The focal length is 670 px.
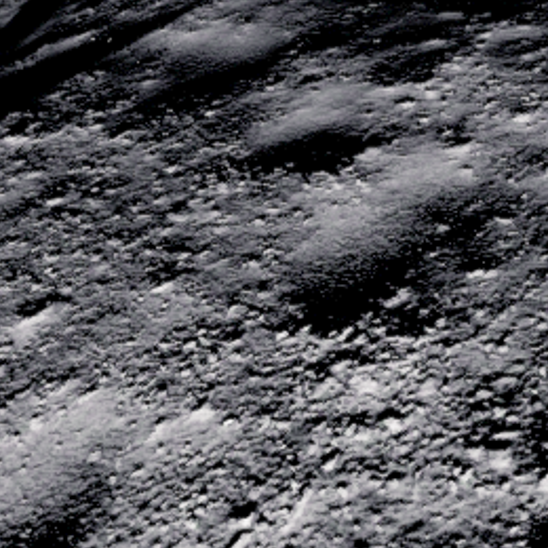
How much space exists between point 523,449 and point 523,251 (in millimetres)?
860

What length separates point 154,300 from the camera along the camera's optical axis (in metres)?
3.14

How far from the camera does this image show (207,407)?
8.74 ft

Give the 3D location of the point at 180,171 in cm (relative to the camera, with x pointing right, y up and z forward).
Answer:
(-46, 56, 377)

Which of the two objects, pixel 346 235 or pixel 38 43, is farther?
pixel 38 43

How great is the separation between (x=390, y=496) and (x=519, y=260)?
3.47 ft

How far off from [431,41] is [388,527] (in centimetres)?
296

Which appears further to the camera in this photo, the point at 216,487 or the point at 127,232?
the point at 127,232

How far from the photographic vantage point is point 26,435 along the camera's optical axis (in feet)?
9.46

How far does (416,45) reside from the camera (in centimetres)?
398

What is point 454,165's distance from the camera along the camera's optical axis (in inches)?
123

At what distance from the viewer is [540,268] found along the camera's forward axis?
2536 millimetres

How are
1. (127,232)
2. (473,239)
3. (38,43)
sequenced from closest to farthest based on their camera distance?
(473,239) → (127,232) → (38,43)

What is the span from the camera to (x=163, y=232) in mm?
3447

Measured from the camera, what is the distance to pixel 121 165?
3.98 metres

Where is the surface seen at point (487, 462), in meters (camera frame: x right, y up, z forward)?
(0.70, -0.61, 2.13)

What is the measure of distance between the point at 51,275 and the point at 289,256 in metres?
1.17

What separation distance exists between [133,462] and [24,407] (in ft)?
1.97

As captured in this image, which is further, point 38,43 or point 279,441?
point 38,43

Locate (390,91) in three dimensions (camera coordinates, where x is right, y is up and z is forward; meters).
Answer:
(0.67, 1.04, 3.71)

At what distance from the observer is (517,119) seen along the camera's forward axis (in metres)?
3.20

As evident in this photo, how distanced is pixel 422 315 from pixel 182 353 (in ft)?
3.20

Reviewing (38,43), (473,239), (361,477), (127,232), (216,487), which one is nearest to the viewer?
(361,477)
